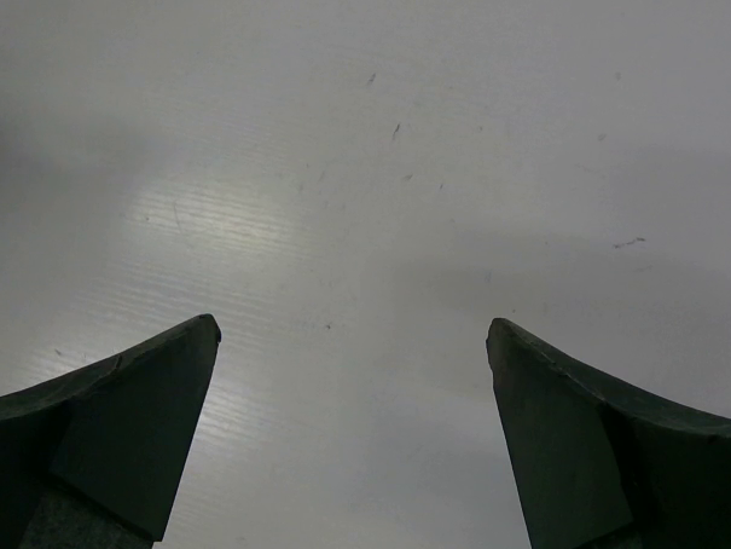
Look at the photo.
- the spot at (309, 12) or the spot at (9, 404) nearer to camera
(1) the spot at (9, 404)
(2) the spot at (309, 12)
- 1
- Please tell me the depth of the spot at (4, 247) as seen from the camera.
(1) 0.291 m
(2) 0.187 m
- 1
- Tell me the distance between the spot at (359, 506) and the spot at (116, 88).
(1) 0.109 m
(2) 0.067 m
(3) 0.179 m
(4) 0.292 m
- 4
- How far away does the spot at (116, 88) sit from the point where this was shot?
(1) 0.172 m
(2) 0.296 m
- 2
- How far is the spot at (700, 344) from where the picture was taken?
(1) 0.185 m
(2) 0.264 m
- 2
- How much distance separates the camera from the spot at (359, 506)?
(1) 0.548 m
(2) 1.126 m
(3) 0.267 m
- 3
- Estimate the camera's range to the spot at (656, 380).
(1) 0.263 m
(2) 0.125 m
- 1
